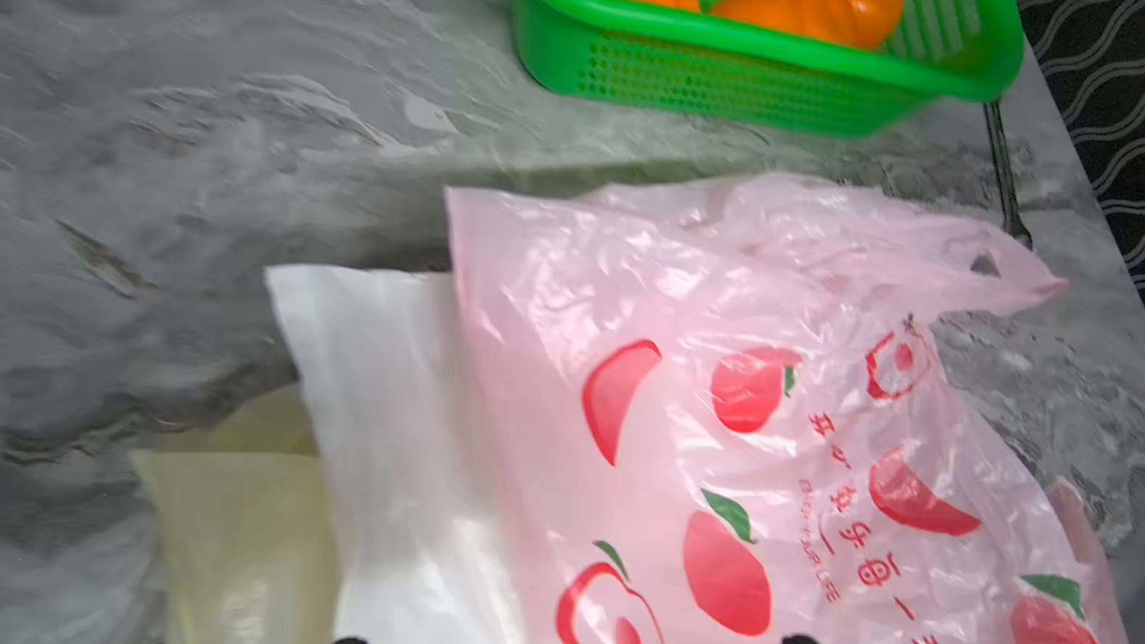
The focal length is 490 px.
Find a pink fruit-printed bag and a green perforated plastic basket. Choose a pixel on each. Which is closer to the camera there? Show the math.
Pink fruit-printed bag: at (759, 481), depth ≈ 23.1 cm
Green perforated plastic basket: at (614, 48), depth ≈ 28.2 cm
Depths: 23.1 < 28.2
Closer: pink fruit-printed bag
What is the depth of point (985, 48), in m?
0.350
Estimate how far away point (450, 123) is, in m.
0.310
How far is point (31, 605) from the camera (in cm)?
20.9
